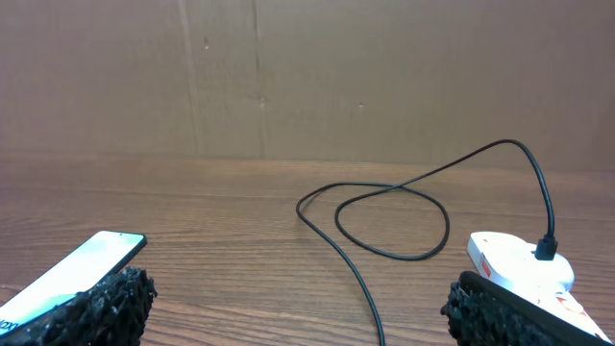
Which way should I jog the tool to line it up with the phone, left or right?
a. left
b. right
a. left
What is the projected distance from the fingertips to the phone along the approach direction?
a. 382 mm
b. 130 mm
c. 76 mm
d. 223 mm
d. 223 mm
